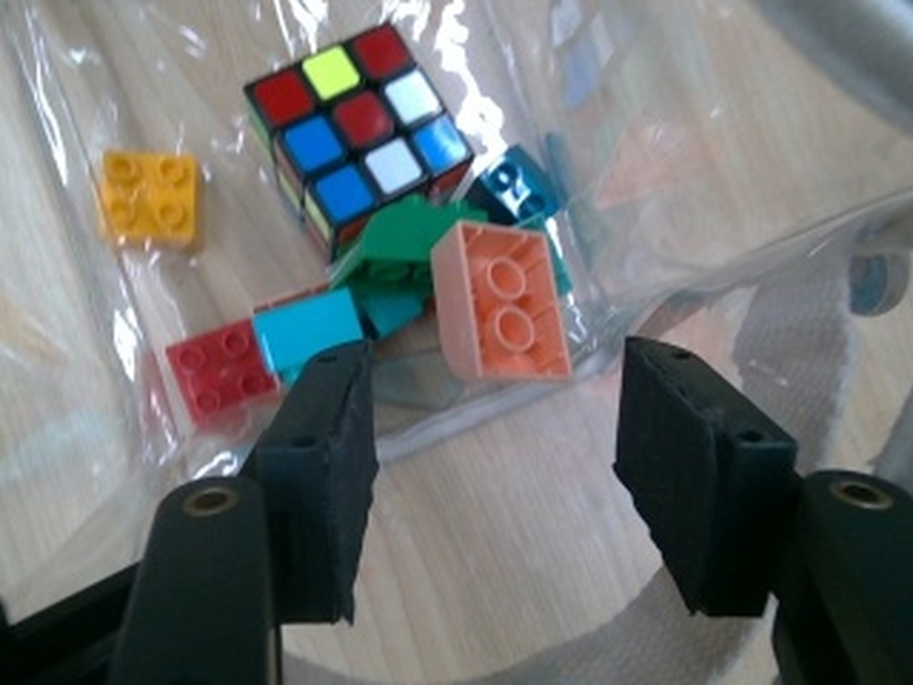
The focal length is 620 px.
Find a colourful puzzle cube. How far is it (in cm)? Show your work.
Location: (355, 127)
Edges: (312, 56), (393, 200)
Size in the image = √((393 - 312)² + (200 - 56)²) = 165 px
Actual size ≈ 5.4 cm
Distance = focal length × actual size / size in the image = 620 × 5.4 / 165 = 20.3 cm
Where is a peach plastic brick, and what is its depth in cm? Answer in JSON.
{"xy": [500, 301], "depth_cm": 18.0}
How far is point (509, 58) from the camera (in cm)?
27.6
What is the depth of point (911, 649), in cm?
4.6
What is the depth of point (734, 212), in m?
0.291
